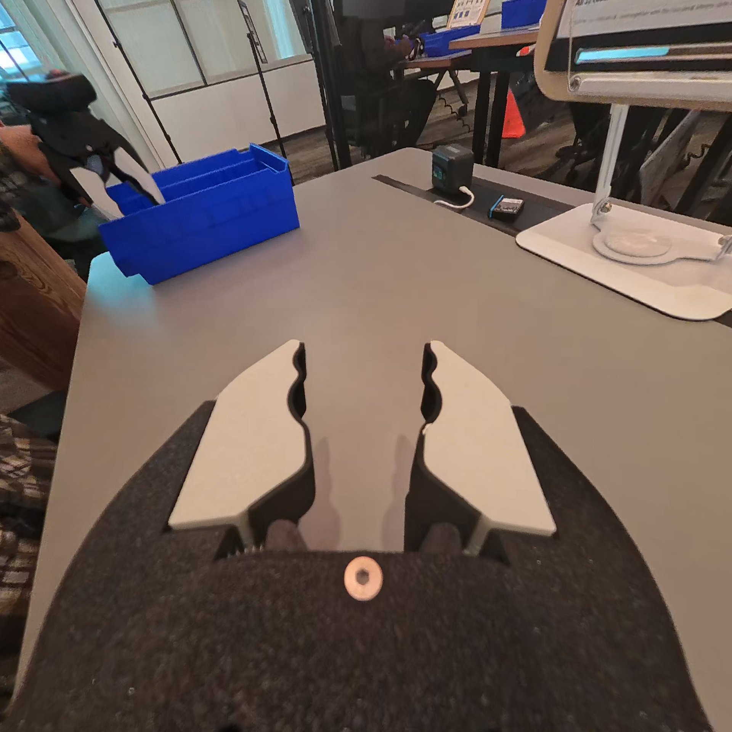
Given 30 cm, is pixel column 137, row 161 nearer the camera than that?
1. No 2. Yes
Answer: 1
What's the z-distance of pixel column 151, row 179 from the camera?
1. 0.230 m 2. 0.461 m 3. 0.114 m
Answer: 2
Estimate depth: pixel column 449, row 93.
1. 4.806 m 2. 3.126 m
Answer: 1
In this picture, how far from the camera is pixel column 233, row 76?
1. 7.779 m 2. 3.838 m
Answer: 2
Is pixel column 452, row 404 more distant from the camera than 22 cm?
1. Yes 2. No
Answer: 2
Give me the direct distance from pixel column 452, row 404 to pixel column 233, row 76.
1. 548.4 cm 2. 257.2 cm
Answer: 1
